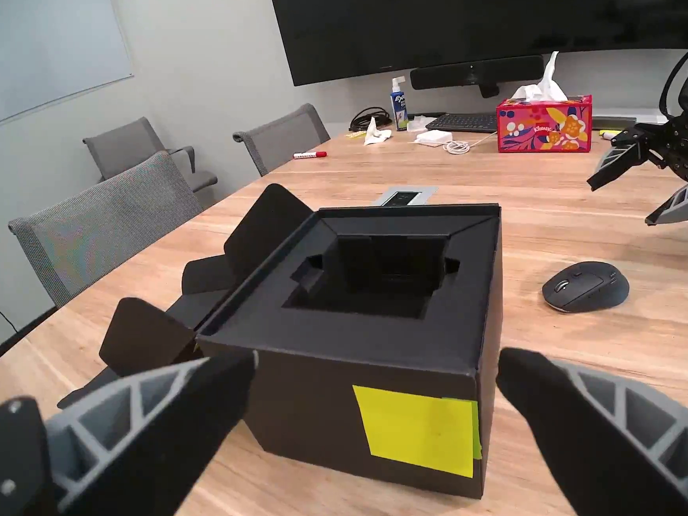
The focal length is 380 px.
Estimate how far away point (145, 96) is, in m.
2.351
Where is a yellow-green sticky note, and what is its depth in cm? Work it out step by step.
Location: (420, 436)
Opposite edges: (362, 425), (479, 440)
Apparent span = √((479 - 362)² + (440 - 425)²) = 118 px
Physical span ≈ 8.0 cm
Depth = focal length · physical span / apparent span = 380 · 8.0 / 118 = 25.8 cm
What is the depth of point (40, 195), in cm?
191.9
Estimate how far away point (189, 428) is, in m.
0.078
